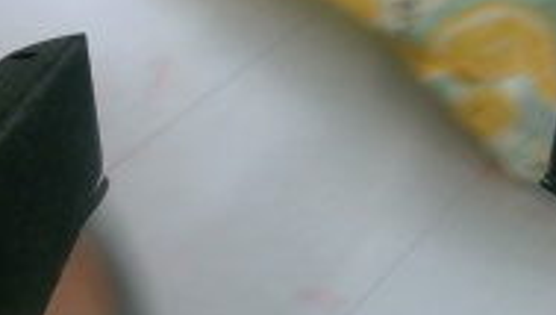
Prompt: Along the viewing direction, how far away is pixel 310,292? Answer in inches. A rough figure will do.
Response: 8in

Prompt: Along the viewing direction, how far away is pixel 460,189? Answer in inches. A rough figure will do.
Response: 9in

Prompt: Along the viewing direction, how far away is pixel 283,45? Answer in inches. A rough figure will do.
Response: 10in

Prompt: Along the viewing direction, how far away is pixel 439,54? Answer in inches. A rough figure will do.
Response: 8in

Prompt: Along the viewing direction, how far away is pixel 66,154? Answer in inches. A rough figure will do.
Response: 4in

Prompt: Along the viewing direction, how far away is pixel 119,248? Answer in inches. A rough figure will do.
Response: 8in

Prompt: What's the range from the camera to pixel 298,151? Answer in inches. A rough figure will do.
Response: 9in

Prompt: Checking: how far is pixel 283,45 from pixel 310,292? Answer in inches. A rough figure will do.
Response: 4in

